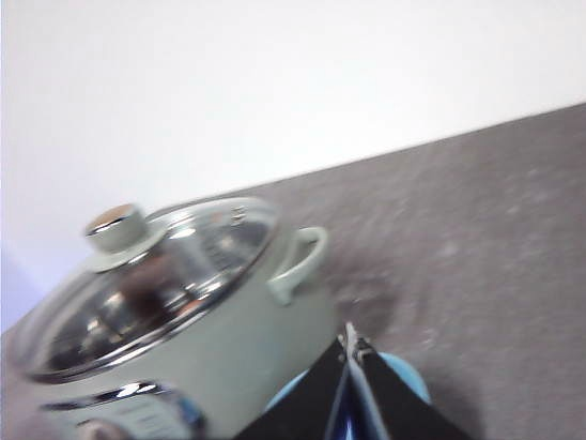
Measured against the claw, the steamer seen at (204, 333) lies left.
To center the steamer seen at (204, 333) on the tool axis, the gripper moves 96 mm to the left and 91 mm down.
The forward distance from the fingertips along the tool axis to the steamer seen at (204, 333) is 164 mm.
